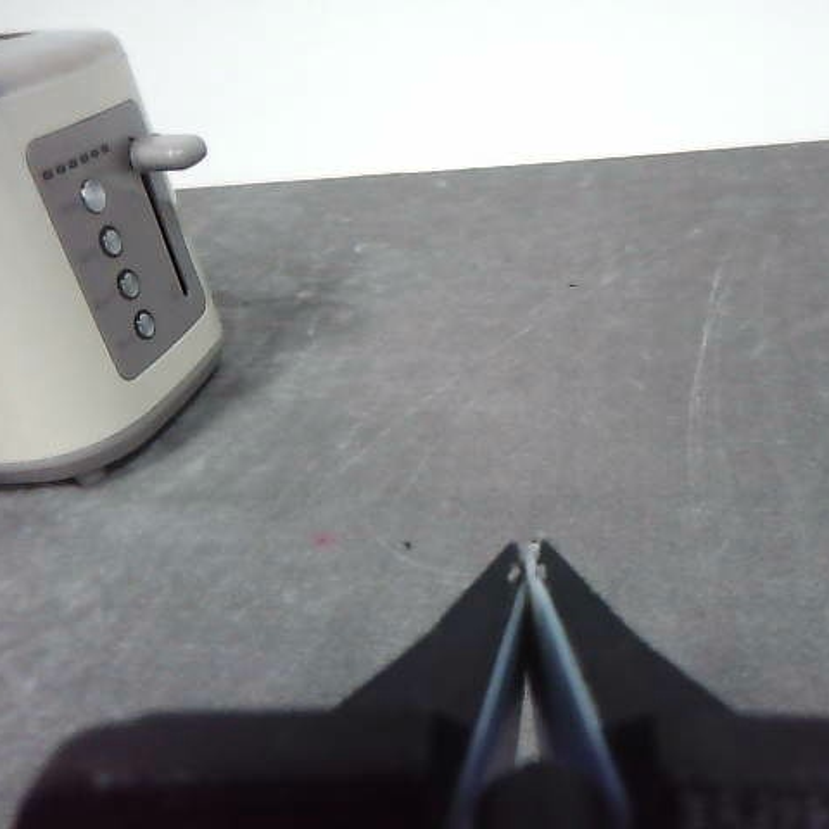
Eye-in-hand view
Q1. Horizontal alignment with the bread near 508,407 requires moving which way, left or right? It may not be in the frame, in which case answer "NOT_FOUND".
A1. NOT_FOUND

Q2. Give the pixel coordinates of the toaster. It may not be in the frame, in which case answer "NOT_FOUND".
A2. 66,259

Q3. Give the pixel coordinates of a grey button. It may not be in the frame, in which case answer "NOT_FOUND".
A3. 94,197

